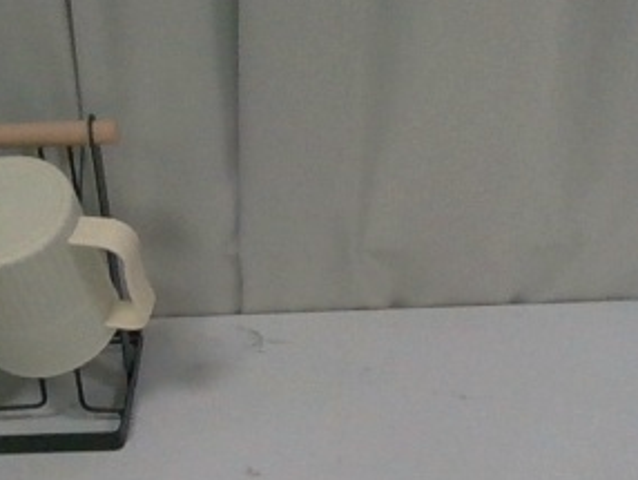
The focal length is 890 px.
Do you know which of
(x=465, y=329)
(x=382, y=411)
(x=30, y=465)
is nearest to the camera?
(x=30, y=465)

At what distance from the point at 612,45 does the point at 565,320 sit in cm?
19.5

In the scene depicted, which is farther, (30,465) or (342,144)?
(342,144)

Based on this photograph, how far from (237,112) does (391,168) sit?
0.10 m

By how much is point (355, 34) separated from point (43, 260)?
22.6 centimetres

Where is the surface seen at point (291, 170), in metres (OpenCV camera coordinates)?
(-0.019, -0.043, 0.575)

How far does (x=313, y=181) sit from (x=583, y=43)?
181 millimetres

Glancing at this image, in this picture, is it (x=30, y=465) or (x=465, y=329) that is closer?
(x=30, y=465)

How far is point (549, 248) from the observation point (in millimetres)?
625

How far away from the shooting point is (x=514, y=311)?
651mm

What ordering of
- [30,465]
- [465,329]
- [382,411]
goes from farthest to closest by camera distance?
[465,329]
[382,411]
[30,465]

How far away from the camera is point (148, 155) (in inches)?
22.22

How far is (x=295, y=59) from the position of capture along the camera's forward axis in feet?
1.74

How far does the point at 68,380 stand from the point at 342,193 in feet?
0.70

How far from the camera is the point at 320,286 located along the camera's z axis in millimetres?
634

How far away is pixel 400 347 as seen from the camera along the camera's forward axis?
1.993ft

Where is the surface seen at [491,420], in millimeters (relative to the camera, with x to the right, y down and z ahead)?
(103, 109, 533)

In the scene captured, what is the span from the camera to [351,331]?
62.6 cm

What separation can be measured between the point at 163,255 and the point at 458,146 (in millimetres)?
209

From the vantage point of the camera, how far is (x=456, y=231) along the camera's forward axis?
61.2 centimetres

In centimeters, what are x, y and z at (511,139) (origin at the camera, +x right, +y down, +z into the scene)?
(12.1, -6.2, 57.5)

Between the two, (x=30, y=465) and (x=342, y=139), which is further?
(x=342, y=139)

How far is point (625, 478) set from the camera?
1.596 ft
